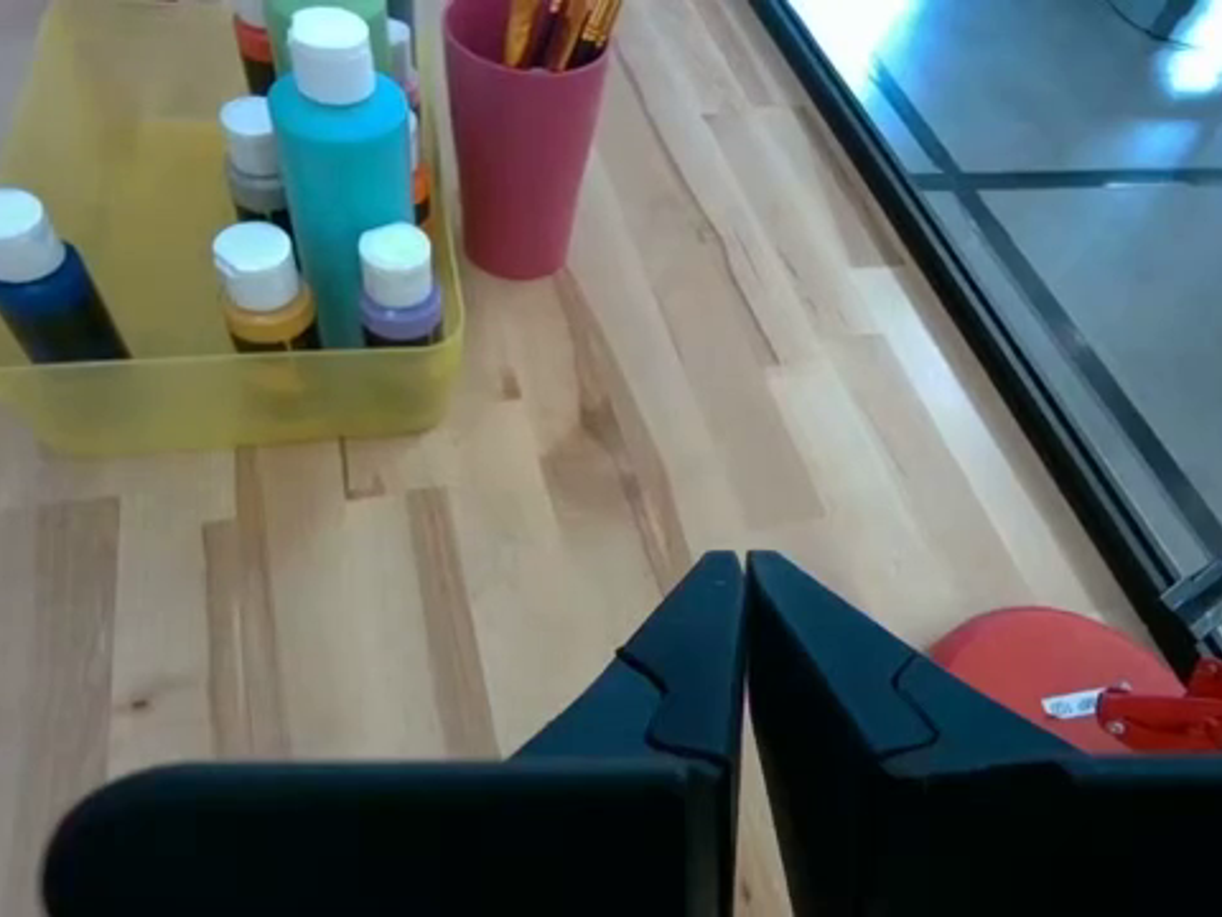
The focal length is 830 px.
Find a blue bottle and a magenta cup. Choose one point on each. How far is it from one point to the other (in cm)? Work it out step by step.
Blue bottle: pixel (337, 103), depth ~ 29.5 cm
Magenta cup: pixel (523, 110), depth ~ 36.7 cm
Offset in the image plane ~ 5.9 cm
Depth offset = 36.7 - 29.5 = 7.2 cm
Straight-line distance = sqrt(offset in the image plane**2 + depth offset**2) = sqrt(5.9**2 + 7.2**2) = 9.3 cm
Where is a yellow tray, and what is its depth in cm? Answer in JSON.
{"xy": [133, 77], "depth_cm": 45.6}
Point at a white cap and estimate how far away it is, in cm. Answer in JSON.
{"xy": [3, 225], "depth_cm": 28.6}
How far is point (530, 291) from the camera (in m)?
0.456
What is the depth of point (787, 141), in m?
0.589
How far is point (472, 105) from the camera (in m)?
0.371
